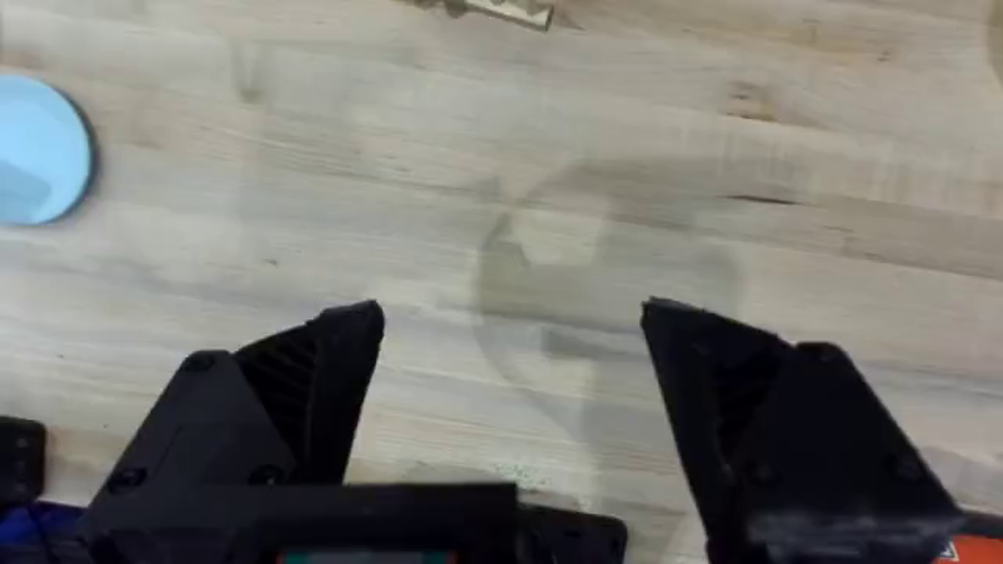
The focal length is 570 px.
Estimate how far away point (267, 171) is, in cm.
45.0
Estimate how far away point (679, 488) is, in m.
0.47
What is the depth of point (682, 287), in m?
0.45
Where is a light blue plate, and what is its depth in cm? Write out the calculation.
Location: (33, 149)
Endpoints: (48, 85), (48, 223)
Size in pixels = 223 - 85 = 138 px
Real size ≈ 10.7 cm
Distance from the camera = focal length * real size / size in pixels = 570 * 10.7 / 138 = 44.2 cm
